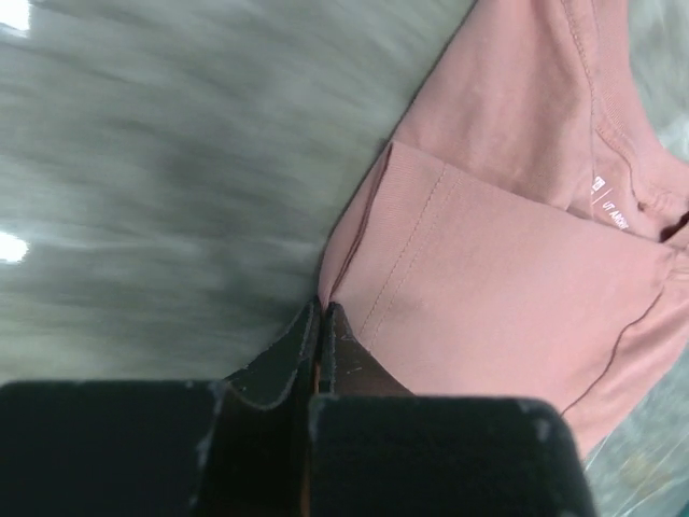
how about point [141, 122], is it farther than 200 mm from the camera No.
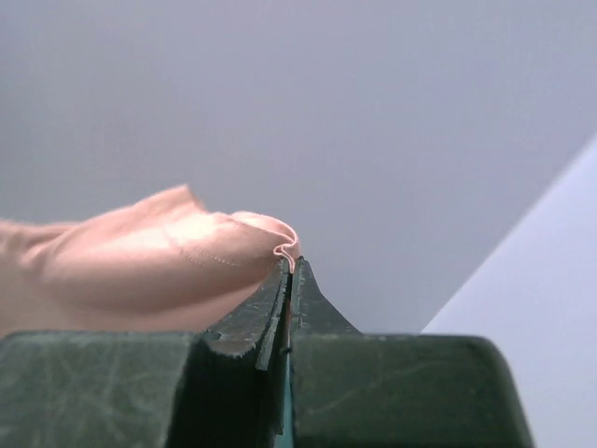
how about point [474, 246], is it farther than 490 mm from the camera Yes.
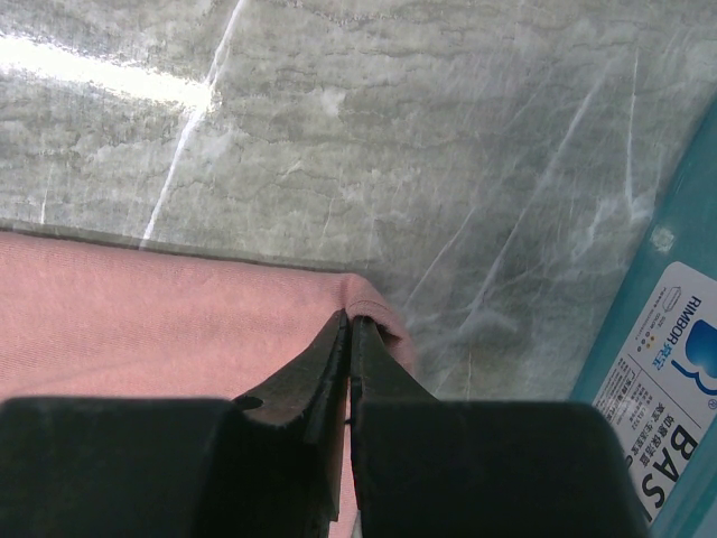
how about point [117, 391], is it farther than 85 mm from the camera Yes.
